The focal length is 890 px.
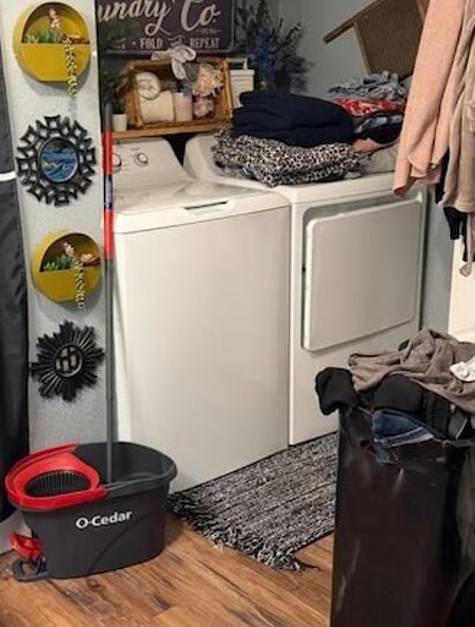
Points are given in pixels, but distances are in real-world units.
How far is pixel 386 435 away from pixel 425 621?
41cm

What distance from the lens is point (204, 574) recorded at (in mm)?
2460

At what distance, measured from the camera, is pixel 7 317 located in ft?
7.67

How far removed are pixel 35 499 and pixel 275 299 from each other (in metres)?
1.06

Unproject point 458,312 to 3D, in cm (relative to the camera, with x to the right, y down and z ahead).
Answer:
(64, 0, 262)

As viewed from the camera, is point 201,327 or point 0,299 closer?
point 0,299

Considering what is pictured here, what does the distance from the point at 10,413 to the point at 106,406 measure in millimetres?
331

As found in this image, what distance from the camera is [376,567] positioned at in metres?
1.90

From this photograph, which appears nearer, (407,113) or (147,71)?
(407,113)

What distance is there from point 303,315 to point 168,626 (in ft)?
3.85

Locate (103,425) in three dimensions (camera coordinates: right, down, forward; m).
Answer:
(-0.41, 0.34, 2.67)

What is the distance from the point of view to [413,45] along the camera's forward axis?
340cm

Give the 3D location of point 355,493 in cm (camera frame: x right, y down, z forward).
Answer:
(25, 38, 191)

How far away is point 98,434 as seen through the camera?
267cm

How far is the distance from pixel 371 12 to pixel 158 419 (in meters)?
1.85

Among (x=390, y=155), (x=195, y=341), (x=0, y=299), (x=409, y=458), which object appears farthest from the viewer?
(x=390, y=155)

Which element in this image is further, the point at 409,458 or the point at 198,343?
the point at 198,343

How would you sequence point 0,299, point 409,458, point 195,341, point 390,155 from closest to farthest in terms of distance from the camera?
point 409,458
point 0,299
point 195,341
point 390,155

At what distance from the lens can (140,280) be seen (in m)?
2.57

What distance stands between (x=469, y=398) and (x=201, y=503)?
1280 mm

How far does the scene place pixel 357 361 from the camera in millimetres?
1903

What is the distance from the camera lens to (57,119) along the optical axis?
2.35 meters

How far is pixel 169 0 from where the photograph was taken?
10.9 ft
